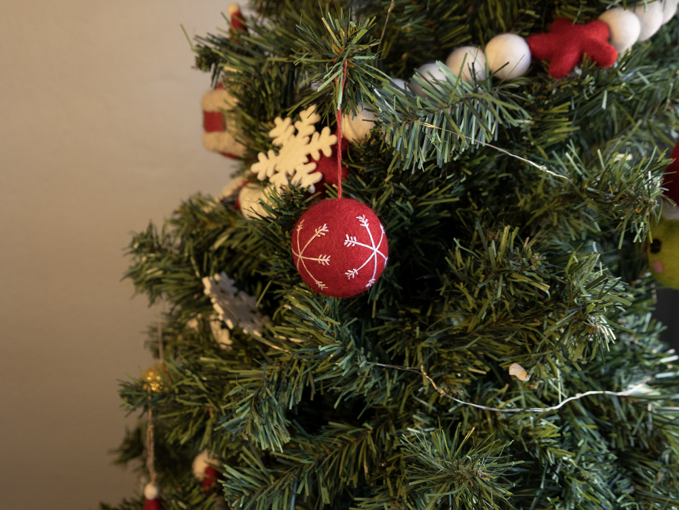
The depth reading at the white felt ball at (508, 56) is 39.9 centimeters.
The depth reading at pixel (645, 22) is 41.8 centimeters.
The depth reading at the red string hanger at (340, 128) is 37.2 centimeters.
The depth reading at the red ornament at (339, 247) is 35.1 centimeters.
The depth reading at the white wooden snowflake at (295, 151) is 43.4 centimeters.
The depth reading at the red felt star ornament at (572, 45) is 39.5 centimeters.
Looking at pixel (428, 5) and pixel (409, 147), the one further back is pixel (428, 5).
